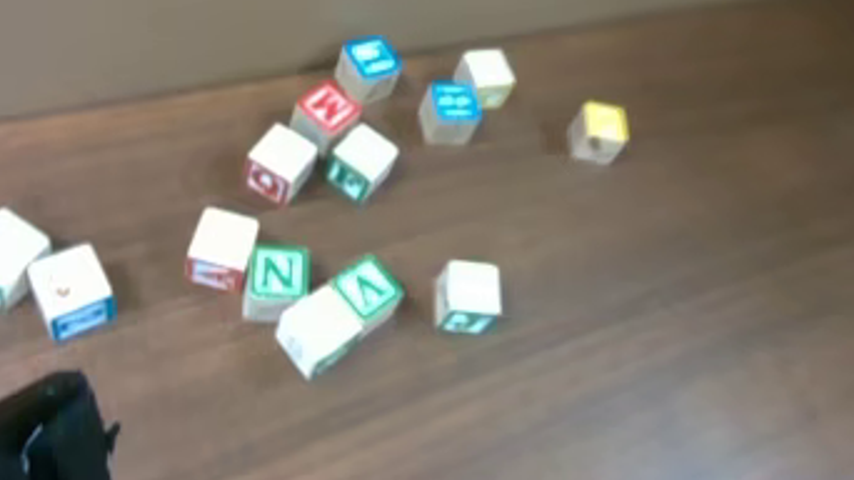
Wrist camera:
- If this photo were flipped horizontally, which side of the whitish wooden cube at (6, 246) would the red-marked cube at (328, 111) appear on, right or left?
- Left
- If someone wants to set a spoon beside the whitish wooden cube at (6, 246) on the side opposite the gripper, which side, left or right, in the camera's view should they use?
- Left
- If a left-to-right scan line sweeps across the photo, does it pass the gripper before or after the red-marked cube at (328, 111)?
- After
